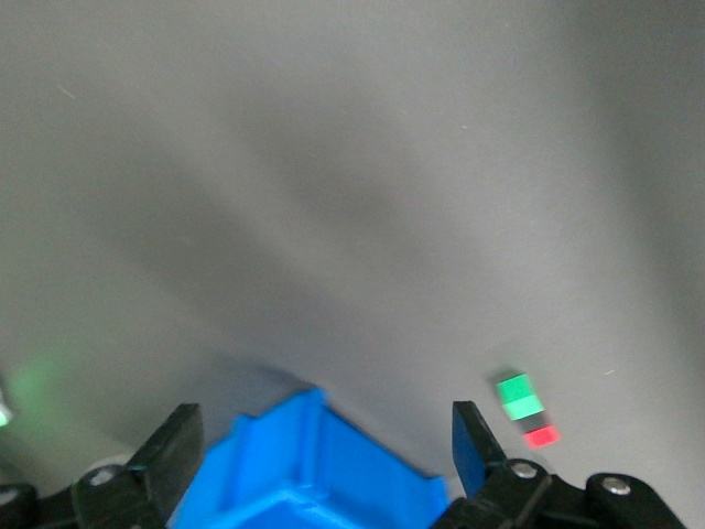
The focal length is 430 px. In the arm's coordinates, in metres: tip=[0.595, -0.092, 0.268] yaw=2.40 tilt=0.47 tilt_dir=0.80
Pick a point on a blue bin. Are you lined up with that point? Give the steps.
Blue bin: pixel (294, 467)
Spot straight below the gripper: (346, 179)
Gap right in the picture ≈ -0.062 m
Gap up in the picture ≈ -0.278 m
Picture right, in the arm's axes = (cos(yaw), sin(yaw)) = (cos(2.40), sin(2.40)) = (-0.737, 0.675)
Picture up, in the arm's axes = (-sin(yaw), cos(yaw)) = (-0.675, -0.737)
Move = gap right * picture right + gap up * picture up = -0.062 * (-0.737, 0.675) + (-0.278) * (-0.675, -0.737) = (0.233, 0.163) m
Target = tip + move = (0.595, -0.092) + (0.233, 0.163) = (0.828, 0.071) m
Length of the move = sqrt(0.233^2 + 0.163^2) = 0.284 m
Lined up (within 0.02 m)? 0.284 >= 0.02, so no
